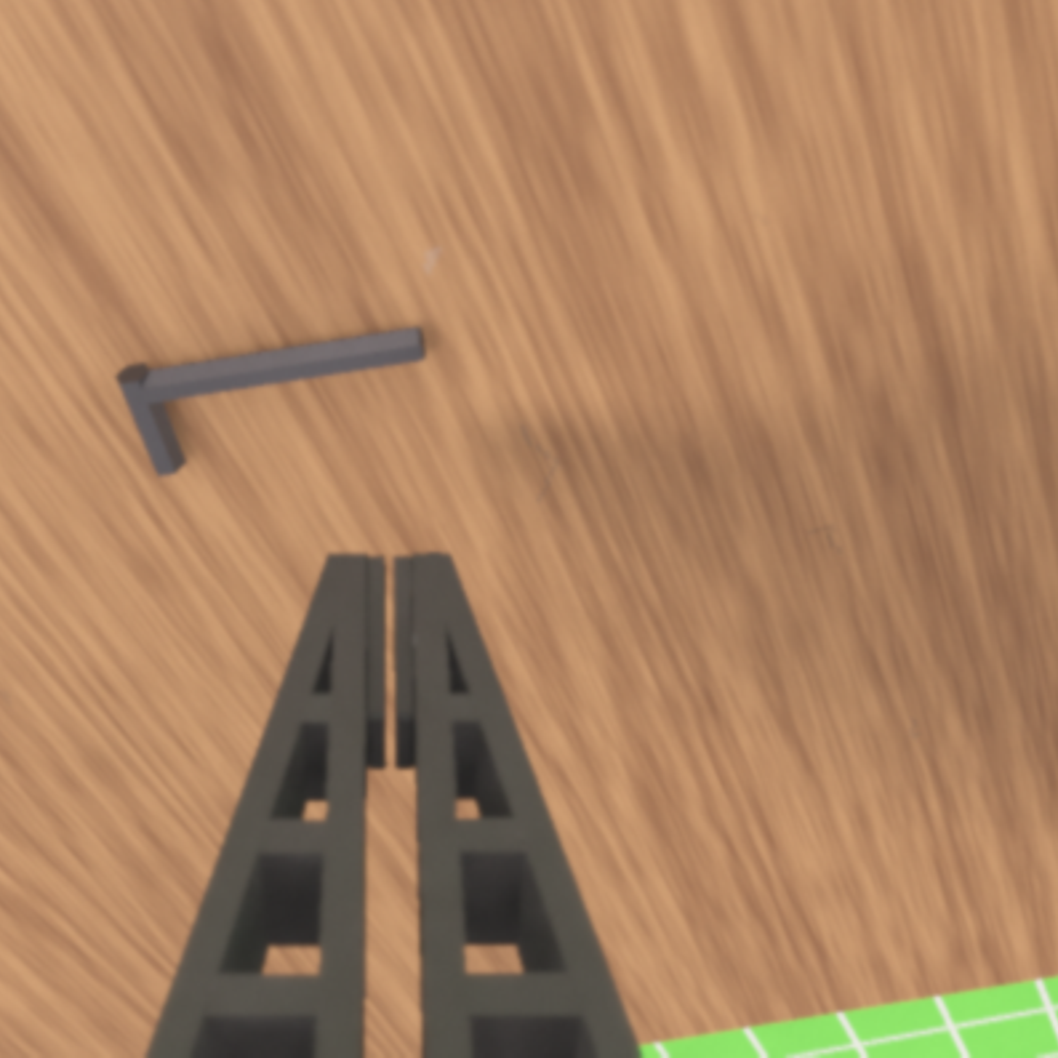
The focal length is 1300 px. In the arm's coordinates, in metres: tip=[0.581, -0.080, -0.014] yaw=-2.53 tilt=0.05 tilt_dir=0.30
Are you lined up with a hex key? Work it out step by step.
Hex key: pixel (249, 374)
Spot straight below the gripper: (399, 405)
Offset right in the image ≈ -0.017 m
Offset up in the image ≈ 0.007 m
Image right, in the arm's axes = (cos(yaw), sin(yaw)) = (cos(-2.53), sin(-2.53)) = (-0.819, -0.574)
Image up, in the arm's axes = (-sin(yaw), cos(yaw)) = (0.574, -0.819)
Move = offset right * image right + offset up * image up = -0.017 * (-0.819, -0.574) + 0.007 * (0.574, -0.819) = (0.018, 0.004) m
Goal = tip + move = (0.581, -0.080) + (0.018, 0.004) = (0.599, -0.076) m
Length of the move = sqrt(0.018^2 + 0.004^2) = 0.018 m
Lined up (within 0.02 m)? 0.018 < 0.02, so yes
